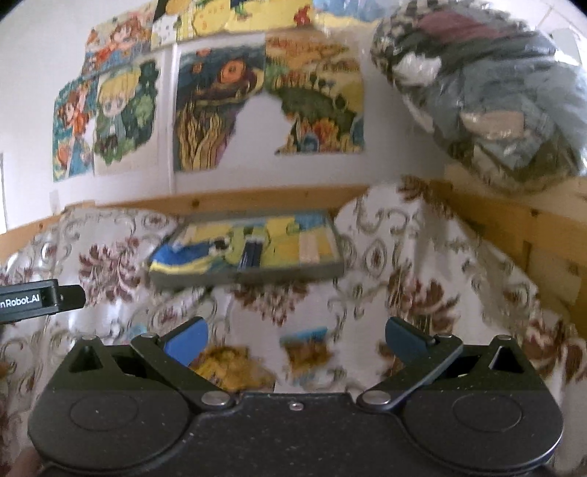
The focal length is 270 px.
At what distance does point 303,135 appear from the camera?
68.4 centimetres

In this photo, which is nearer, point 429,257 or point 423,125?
point 429,257

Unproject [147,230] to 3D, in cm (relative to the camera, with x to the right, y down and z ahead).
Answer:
(-33.9, -5.1, 55.9)

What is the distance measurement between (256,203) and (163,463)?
2.161ft

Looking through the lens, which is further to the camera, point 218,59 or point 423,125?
point 218,59

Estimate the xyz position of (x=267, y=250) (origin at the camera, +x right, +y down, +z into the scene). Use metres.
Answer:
(-0.060, -0.006, 0.565)

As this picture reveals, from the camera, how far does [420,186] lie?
1.656 ft

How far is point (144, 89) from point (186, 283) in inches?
24.86

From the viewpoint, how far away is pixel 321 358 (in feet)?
1.115

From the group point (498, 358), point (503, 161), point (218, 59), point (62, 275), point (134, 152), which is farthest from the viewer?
point (134, 152)

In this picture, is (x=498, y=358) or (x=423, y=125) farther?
(x=423, y=125)

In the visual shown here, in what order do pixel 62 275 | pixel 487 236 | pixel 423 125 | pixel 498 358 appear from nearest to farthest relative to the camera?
pixel 498 358
pixel 62 275
pixel 487 236
pixel 423 125

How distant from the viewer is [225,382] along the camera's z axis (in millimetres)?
301

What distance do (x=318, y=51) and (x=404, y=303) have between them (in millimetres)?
695

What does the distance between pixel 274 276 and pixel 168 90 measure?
638 mm

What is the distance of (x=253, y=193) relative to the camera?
661 millimetres

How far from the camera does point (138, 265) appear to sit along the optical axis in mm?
493

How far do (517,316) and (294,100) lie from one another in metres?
0.690

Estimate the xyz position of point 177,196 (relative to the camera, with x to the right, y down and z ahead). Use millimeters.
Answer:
(-312, -147, 660)

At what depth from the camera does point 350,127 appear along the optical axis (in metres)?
0.675

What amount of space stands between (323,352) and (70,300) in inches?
11.90

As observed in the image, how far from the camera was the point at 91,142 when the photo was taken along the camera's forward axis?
664 mm

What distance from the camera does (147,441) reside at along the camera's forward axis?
0.038 meters
